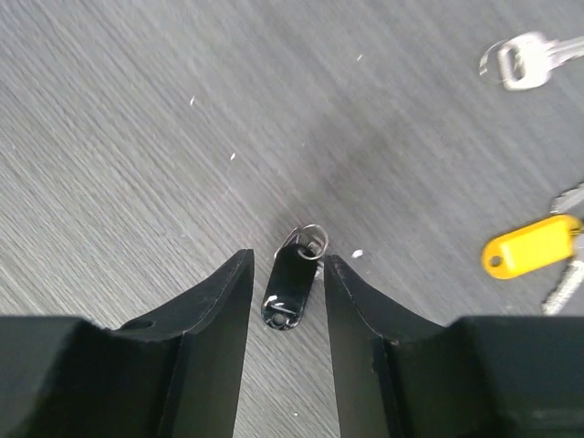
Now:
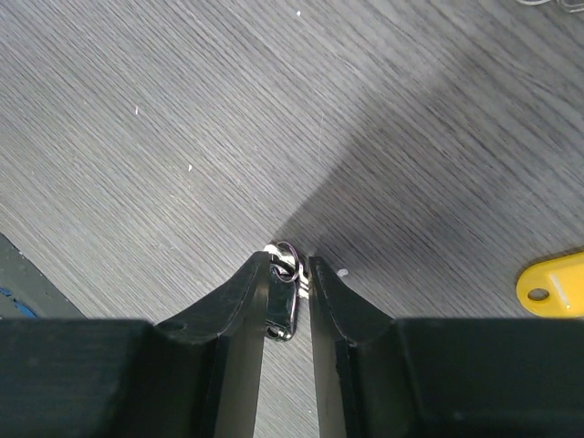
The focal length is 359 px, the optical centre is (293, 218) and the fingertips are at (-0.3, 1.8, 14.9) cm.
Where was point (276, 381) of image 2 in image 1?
[264, 383]
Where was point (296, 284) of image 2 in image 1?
[314, 266]
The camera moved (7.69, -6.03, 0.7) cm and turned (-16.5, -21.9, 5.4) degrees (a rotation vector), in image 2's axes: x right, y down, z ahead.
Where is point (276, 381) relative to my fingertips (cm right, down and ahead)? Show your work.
Same point in image 1: (264, 383)
Lens distortion: small
Without the rotation = (264, 383) rotated by (16.5, 21.9, -5.4) degrees = (413, 269)
Parallax in x = 413 - 276 = 137 px
Pixels from centre = 413 - 293 = 120 px
Depth = (focal length · move right - pixels from centre · move ahead) / parallax = (359 · 7.69 - 120 · 0.7) / 137 = (2760.71 - 84) / 137 = 2676.71 / 137 = 19.5 cm
Right of the camera = (x - centre x) · depth / focal length = (276 - 293) · 19.5 / 359 = -0.9 cm
Down from the camera = (y - centre y) · depth / focal length = (381 - 218) · 19.5 / 359 = 8.9 cm
Offset = (right, down, depth) - fingertips = (-0.9, 8.9, 19.5) - (-0.3, 1.8, 14.9) = (-0.6, 7.1, 4.6) cm
If I closed now, would that point be between the fingertips? no
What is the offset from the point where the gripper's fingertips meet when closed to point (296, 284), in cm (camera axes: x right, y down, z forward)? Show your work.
Same point in image 1: (314, 266)
Lens distortion: small
Without the rotation = (314, 266) rotated by (16.5, 21.9, -5.4) degrees = (463, 151)
Parallax in x = 463 - 296 = 167 px
Pixels from centre = 463 - 293 = 170 px
Depth = (focal length · move right - pixels from centre · move ahead) / parallax = (359 · 7.69 - 170 · 0.7) / 167 = (2760.71 - 119) / 167 = 2641.71 / 167 = 15.8 cm
Right of the camera = (x - centre x) · depth / focal length = (296 - 293) · 15.8 / 359 = 0.1 cm
Down from the camera = (y - centre y) · depth / focal length = (284 - 218) · 15.8 / 359 = 2.9 cm
Offset = (right, down, depth) - fingertips = (0.1, 2.9, 15.8) - (-0.3, 1.8, 14.9) = (0.4, 1.1, 0.9) cm
If I closed now, would that point be between the fingertips? maybe
